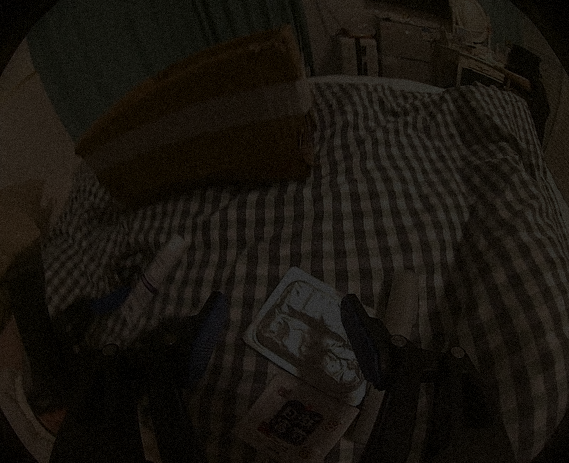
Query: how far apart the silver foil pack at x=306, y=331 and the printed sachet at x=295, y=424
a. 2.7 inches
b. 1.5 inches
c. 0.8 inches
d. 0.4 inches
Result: a
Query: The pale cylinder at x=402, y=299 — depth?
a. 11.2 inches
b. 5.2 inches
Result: b
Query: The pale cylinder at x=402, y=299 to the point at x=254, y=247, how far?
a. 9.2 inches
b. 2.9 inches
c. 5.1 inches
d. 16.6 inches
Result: c
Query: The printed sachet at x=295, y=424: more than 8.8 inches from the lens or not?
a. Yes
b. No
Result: b
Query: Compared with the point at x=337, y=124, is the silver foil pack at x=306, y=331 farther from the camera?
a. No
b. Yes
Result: a
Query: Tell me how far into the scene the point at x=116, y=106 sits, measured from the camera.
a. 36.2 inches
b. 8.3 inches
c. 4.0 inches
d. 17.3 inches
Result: b
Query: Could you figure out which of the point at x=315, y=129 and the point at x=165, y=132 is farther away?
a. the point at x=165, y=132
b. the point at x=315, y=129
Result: b
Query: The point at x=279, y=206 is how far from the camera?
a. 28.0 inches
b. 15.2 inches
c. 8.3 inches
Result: c
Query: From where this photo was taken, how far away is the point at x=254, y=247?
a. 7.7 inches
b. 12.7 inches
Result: a
